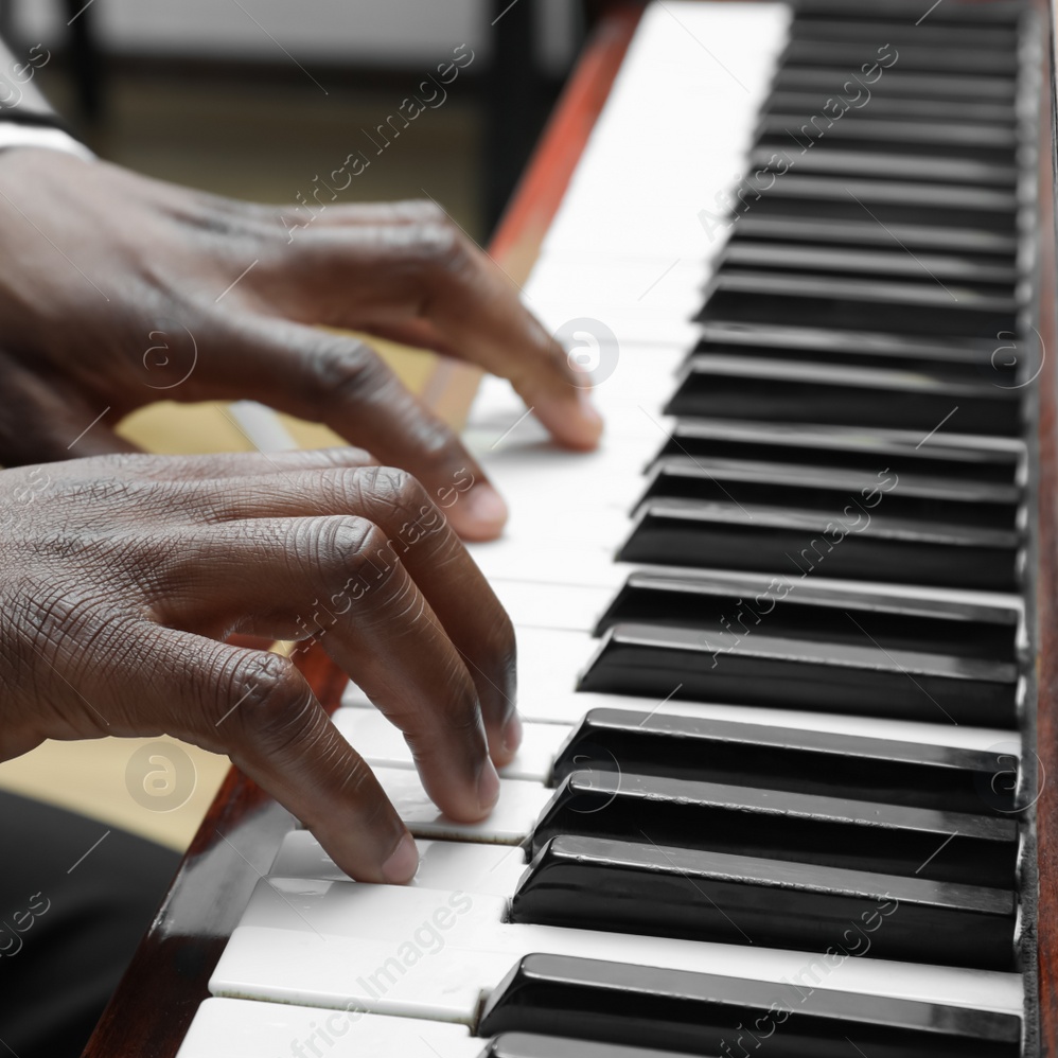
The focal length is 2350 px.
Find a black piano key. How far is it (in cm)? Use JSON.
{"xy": [757, 1021], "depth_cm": 41.2}
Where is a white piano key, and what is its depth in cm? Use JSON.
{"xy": [480, 949], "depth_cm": 43.1}
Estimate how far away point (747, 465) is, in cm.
56.8
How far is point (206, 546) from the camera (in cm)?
46.2
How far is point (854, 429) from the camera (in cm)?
58.6
